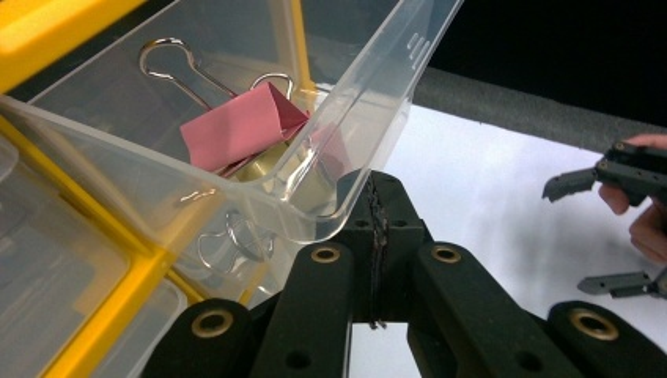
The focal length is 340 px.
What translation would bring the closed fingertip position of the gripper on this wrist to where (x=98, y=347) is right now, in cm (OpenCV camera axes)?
(-9.6, 5.1, 1.2)

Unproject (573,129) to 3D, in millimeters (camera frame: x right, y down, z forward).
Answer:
(871, -216, 1229)

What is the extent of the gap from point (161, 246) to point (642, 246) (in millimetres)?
383

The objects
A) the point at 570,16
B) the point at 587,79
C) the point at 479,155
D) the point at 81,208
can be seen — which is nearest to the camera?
the point at 81,208

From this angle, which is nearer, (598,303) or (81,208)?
(81,208)

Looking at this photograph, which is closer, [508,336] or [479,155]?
[508,336]

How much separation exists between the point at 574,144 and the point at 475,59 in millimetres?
469

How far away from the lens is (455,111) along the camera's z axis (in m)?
1.330

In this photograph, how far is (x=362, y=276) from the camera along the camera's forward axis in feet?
0.275

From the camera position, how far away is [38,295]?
106 millimetres

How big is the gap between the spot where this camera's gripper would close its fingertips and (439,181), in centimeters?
32.9

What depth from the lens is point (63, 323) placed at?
0.117m

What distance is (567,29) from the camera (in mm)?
1036

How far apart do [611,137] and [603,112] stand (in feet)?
0.306

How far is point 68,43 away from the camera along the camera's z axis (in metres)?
0.080

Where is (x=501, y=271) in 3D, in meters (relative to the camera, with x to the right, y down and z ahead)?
(0.173, 0.085, 0.351)

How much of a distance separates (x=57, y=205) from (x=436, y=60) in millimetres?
1440

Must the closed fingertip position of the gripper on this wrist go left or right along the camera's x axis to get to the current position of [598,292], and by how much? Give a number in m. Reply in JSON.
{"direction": "right", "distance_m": 0.184}

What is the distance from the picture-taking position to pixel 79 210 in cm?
10.9

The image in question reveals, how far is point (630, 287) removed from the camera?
0.240 meters

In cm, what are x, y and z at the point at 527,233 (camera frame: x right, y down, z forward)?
(21.4, 4.9, 37.3)

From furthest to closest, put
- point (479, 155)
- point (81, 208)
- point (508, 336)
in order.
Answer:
point (479, 155)
point (81, 208)
point (508, 336)

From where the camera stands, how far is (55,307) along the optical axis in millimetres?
112

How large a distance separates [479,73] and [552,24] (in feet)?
0.956

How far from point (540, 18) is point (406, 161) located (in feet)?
3.135

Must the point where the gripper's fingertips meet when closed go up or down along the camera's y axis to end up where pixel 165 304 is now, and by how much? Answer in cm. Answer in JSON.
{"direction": "down", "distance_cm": 4.3}

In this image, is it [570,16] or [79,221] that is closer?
[79,221]
